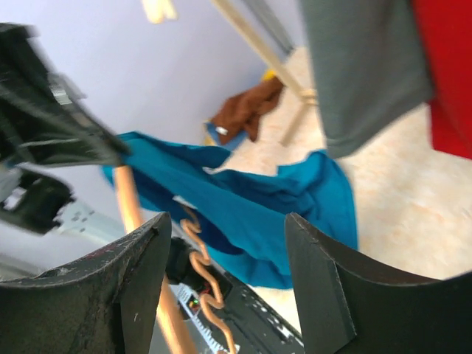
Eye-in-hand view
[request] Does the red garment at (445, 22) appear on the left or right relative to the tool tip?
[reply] Right
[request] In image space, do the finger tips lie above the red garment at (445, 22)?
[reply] No
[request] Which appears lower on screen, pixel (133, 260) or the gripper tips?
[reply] Pixel (133, 260)
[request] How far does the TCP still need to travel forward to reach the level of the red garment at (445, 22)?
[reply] About 4.6 inches
